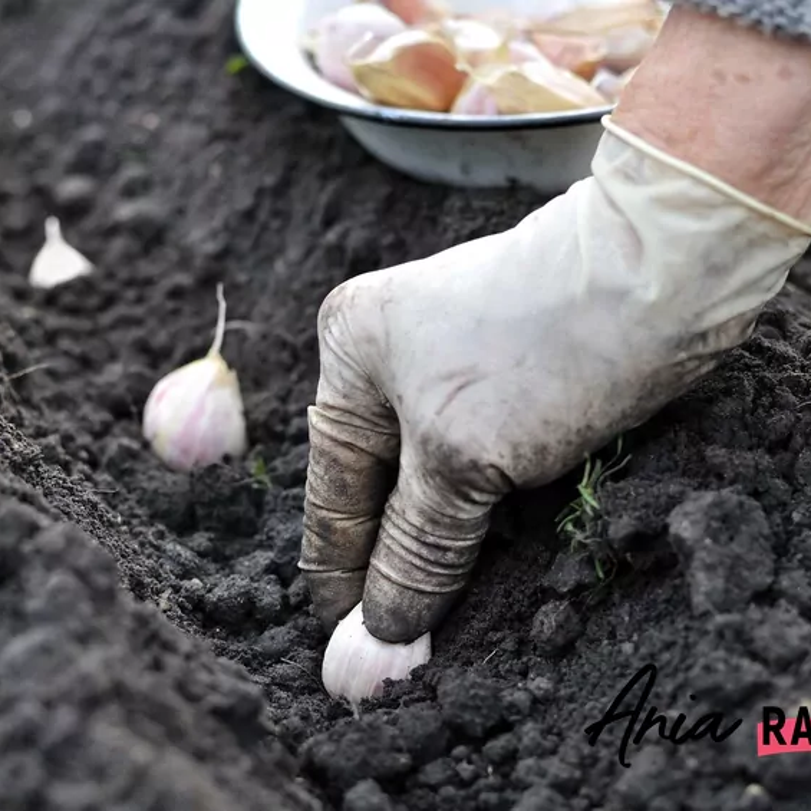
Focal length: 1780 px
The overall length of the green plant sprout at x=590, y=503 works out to 35 millimeters.
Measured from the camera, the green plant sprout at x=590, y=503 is 502 millimeters away.
